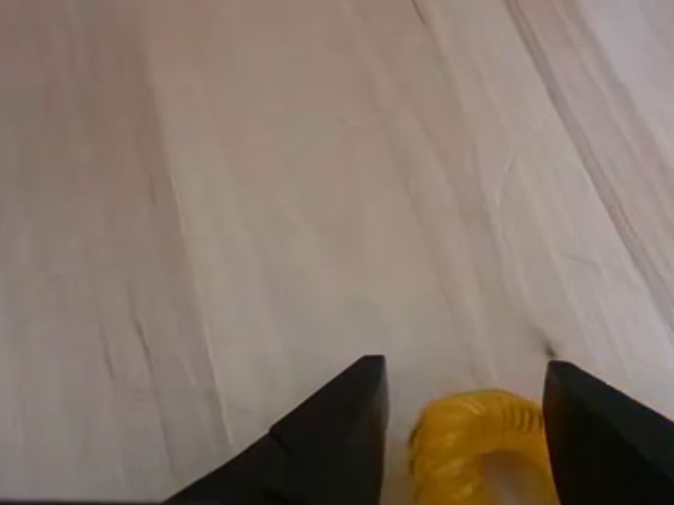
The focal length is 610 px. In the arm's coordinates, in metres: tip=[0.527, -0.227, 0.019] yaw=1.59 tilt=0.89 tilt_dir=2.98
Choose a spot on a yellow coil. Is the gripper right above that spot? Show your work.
Yellow coil: at (481, 423)
Spot straight below the gripper: (447, 398)
Gap right in the image ≈ 0.007 m
Gap up in the image ≈ -0.004 m
Image right, in the arm's axes = (cos(yaw), sin(yaw)) = (cos(1.59), sin(1.59)) = (-0.019, 1.000)
Image up, in the arm's axes = (-sin(yaw), cos(yaw)) = (-1.000, -0.019)
Move = gap right × image right + gap up × image up = 0.007 × (-0.019, 1.000) + (-0.004) × (-1.000, -0.019) = (0.004, 0.007) m
Target = tip + move = (0.527, -0.227) + (0.004, 0.007) = (0.531, -0.220) m
Length of the move = √(0.004² + 0.007²) = 0.008 m
Lined up (within 0.02 m)? 0.008 < 0.02, so yes
